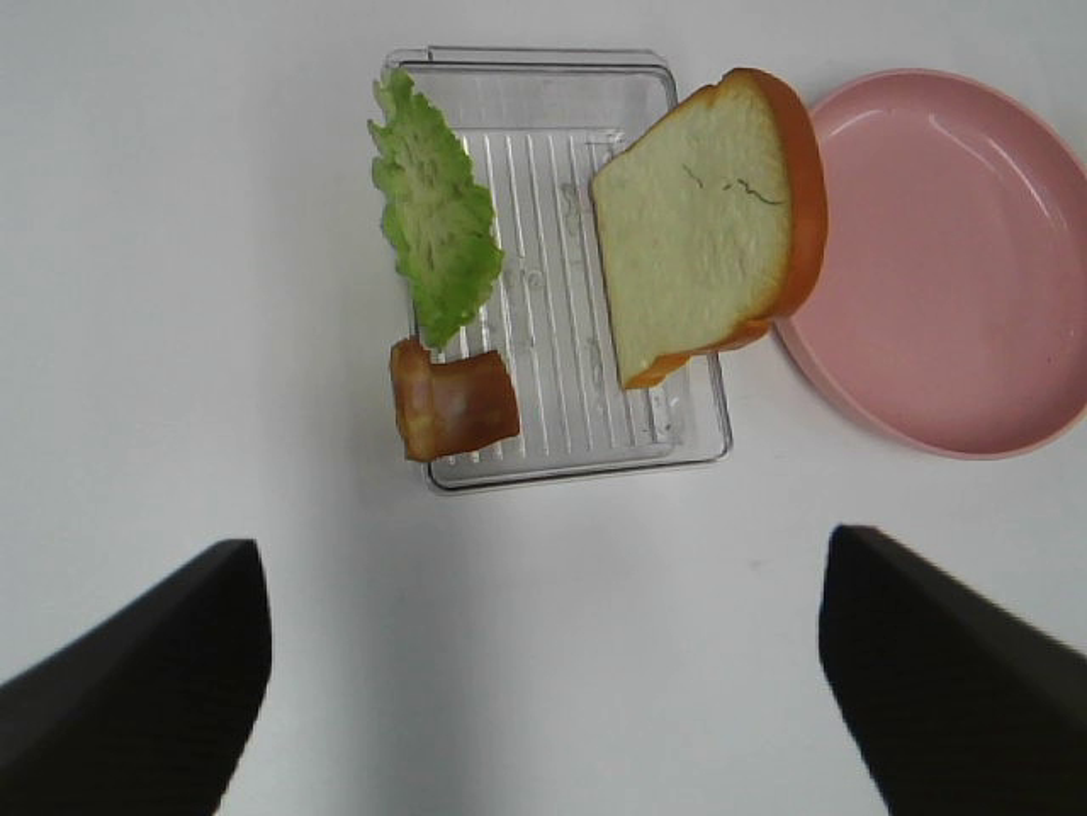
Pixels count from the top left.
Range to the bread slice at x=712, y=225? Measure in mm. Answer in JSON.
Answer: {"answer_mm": 332}
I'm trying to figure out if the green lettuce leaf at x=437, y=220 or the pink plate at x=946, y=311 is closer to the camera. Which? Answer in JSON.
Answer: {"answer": "green lettuce leaf"}
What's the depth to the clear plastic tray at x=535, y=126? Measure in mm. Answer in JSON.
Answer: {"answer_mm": 425}
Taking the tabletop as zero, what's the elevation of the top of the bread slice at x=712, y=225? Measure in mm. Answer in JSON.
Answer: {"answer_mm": 137}
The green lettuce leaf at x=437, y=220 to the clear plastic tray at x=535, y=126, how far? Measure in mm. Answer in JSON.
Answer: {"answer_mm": 85}
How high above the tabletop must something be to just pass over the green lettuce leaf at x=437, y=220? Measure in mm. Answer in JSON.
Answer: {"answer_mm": 87}
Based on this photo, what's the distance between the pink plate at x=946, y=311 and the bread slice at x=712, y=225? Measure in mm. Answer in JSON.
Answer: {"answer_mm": 197}
